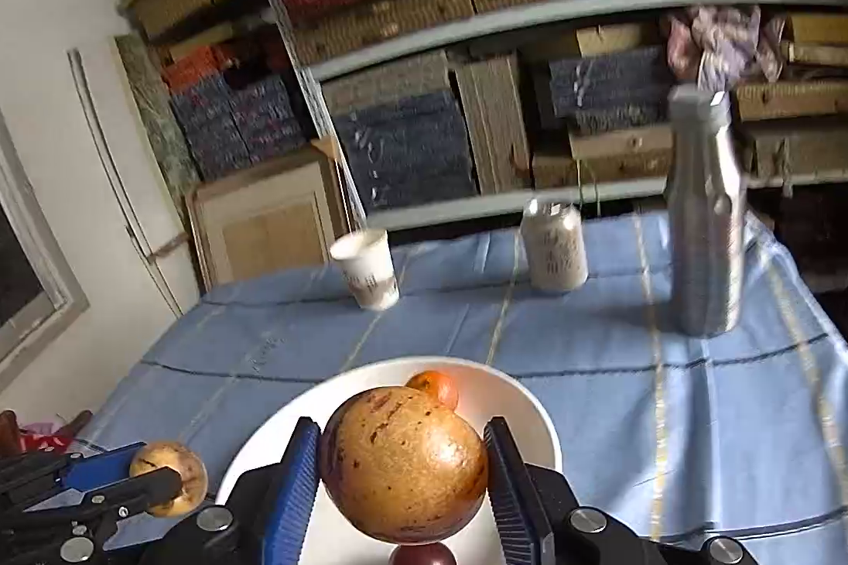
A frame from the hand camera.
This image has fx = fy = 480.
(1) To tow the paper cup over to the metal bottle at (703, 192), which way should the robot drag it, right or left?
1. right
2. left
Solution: 1.
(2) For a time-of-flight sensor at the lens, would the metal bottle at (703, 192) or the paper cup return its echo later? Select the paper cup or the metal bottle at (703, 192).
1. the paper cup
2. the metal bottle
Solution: 1.
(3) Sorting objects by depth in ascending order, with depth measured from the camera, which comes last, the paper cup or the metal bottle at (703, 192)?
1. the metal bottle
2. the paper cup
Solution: 2.
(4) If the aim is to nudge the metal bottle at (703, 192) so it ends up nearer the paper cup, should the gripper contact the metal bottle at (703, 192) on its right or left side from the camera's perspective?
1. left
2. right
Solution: 2.
